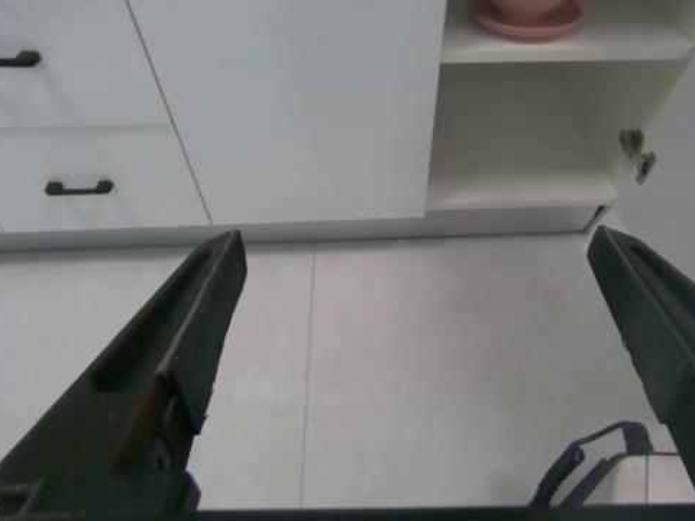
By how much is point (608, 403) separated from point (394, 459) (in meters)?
0.370

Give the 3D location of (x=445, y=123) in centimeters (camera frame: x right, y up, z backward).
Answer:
(21.4, 29.8, -103.5)

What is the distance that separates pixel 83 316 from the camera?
2.975ft

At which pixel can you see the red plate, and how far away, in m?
(532,31), 0.671 m

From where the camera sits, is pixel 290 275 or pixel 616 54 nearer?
pixel 616 54

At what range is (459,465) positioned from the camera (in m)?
0.702

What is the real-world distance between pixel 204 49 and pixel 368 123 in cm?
24.6

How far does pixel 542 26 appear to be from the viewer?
67.4 centimetres

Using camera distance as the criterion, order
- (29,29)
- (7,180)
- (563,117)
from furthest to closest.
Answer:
(563,117)
(7,180)
(29,29)

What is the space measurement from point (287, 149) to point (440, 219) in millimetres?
350

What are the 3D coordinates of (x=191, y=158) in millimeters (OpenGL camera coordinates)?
(-245, 161, -780)

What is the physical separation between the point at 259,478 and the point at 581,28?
0.837 metres

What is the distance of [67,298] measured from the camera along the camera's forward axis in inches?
36.74

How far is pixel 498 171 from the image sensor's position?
937mm

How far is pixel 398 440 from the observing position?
73.1 centimetres

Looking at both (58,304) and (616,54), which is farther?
(58,304)

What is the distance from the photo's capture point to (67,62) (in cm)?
65.6

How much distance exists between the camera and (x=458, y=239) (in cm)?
99.1
